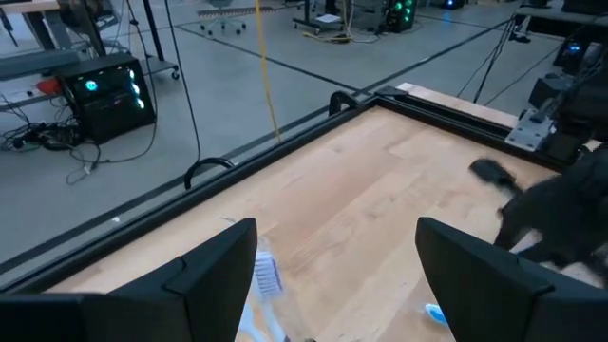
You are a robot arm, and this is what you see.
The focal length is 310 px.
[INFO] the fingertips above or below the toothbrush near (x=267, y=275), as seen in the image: above
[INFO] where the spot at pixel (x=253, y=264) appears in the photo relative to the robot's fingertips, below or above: below
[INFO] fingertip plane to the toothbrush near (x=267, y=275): 3.4 cm
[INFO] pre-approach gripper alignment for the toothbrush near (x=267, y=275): 3.0 cm to the left, 4.8 cm down
